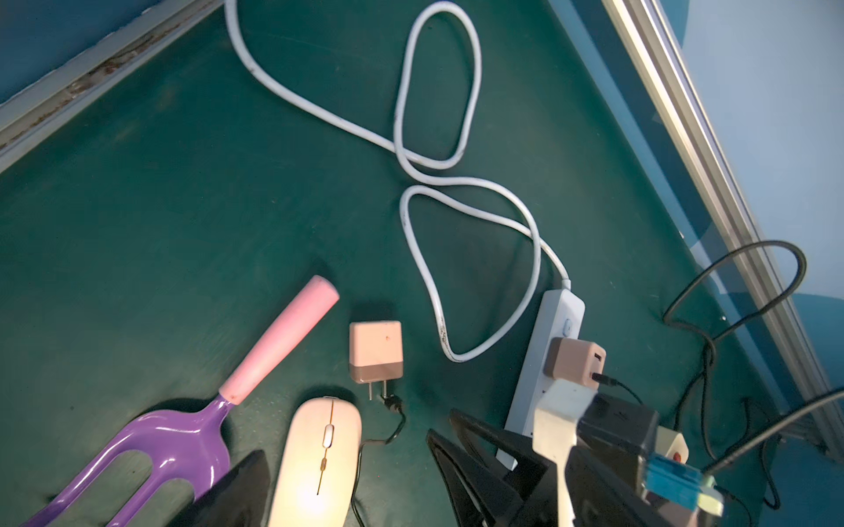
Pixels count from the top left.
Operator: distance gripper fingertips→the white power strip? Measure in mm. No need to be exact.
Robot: 275 millimetres away.
